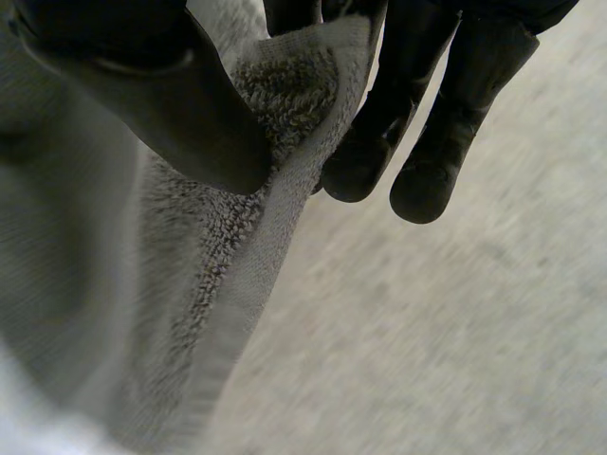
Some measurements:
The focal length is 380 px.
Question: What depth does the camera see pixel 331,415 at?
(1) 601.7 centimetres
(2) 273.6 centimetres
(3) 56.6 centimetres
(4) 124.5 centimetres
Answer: (3) 56.6 centimetres

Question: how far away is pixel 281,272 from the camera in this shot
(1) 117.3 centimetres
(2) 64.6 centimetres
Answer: (2) 64.6 centimetres

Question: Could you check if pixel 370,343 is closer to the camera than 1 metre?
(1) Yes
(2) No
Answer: (1) Yes

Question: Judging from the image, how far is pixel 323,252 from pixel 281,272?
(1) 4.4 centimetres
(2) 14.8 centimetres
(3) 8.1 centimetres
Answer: (3) 8.1 centimetres

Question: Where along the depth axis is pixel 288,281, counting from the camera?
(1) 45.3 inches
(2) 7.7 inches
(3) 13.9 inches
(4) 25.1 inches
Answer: (4) 25.1 inches

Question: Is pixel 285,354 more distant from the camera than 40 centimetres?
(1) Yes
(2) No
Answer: (1) Yes

